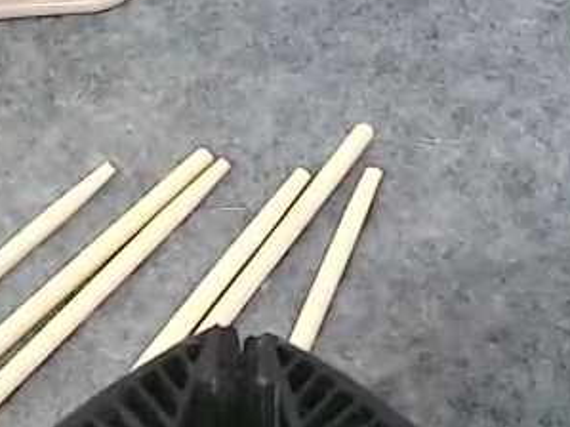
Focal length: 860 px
The camera is separated from the spot at (460, 65) by 236 mm.
The distance of the spot at (532, 336) from the spot at (107, 174) is about 117 mm.
Given the spot at (107, 174) and the spot at (532, 336), the farther one from the lens is the spot at (107, 174).
The spot at (98, 317) sits 218 mm from the camera.
The distance from the spot at (569, 260) to the spot at (439, 136) is 46 mm.
The range from the camera to the spot at (439, 136) is 227 mm.
